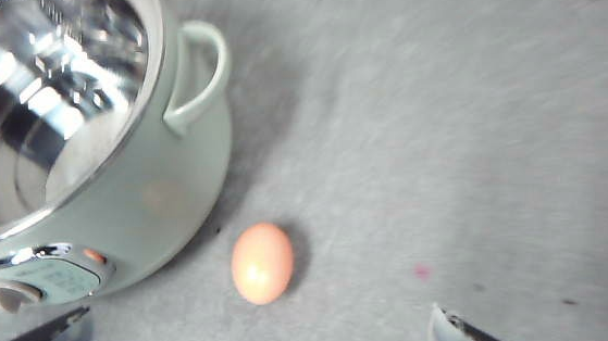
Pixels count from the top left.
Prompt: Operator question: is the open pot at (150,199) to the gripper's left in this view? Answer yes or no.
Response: yes

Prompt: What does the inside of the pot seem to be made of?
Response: Shiny metal, likely stainless steel

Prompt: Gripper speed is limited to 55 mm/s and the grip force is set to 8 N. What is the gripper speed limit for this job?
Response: 55 mm/s

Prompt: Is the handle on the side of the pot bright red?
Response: No, the handle is a pale grayish green.

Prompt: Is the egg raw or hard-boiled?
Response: I can't tell from the photo whether the egg is raw or boiled.

